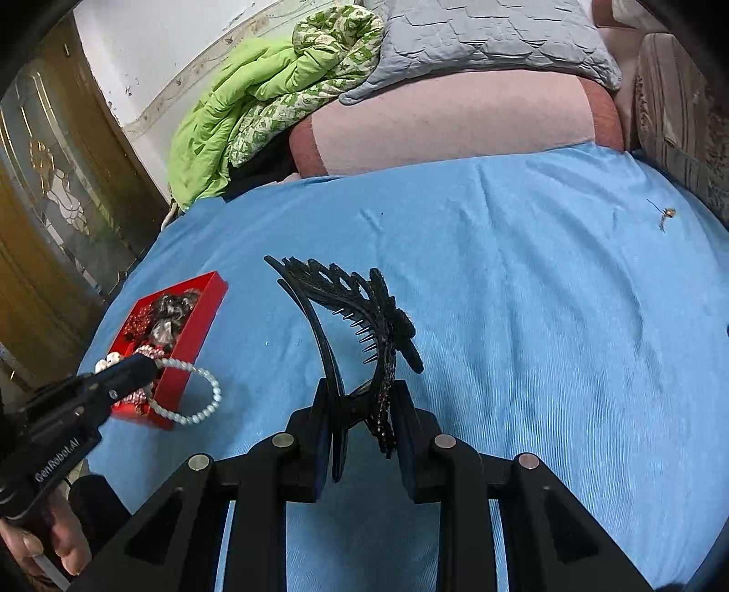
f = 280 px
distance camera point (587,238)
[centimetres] 22 cm
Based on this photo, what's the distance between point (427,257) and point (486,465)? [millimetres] 252 mm
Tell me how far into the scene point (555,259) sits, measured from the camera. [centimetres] 23 cm
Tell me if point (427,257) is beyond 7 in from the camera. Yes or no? yes
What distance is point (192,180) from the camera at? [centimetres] 66 cm
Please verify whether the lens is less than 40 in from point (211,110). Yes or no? yes
